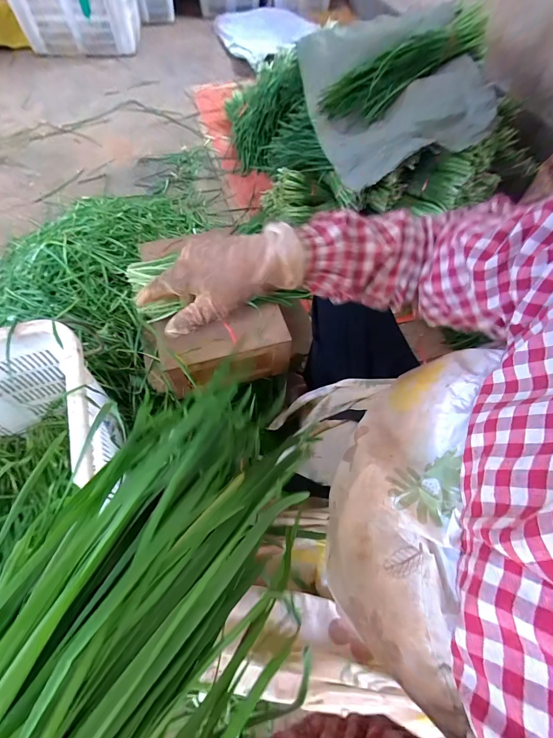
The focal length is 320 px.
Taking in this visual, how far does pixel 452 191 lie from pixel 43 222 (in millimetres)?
1391

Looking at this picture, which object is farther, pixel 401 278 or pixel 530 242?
pixel 401 278

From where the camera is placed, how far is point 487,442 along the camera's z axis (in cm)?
19.2

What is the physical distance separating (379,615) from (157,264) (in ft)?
2.045

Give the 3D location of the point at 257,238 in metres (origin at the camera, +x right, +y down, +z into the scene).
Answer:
(-0.017, -0.112, 0.288)

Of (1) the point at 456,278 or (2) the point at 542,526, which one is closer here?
(2) the point at 542,526

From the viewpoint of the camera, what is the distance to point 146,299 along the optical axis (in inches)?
12.70

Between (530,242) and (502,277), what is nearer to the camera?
(530,242)

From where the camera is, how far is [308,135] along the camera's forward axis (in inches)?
43.36

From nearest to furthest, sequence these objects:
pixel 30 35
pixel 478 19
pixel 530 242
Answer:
1. pixel 530 242
2. pixel 478 19
3. pixel 30 35

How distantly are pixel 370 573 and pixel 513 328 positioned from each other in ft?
0.660

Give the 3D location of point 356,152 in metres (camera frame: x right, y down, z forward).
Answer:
(0.241, -0.650, 1.028)

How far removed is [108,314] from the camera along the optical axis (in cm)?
81.4

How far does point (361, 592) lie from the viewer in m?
0.232

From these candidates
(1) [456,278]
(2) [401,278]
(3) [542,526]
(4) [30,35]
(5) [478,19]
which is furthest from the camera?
(4) [30,35]

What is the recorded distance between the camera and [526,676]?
5.39 inches

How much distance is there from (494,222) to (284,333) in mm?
423

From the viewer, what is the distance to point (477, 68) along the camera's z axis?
40.39 inches

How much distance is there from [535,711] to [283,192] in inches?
47.11

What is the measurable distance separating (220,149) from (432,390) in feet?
4.950

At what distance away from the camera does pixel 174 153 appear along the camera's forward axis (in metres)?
1.417

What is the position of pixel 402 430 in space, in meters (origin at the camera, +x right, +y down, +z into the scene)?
(0.109, 0.055, 0.283)

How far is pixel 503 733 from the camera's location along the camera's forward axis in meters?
0.131
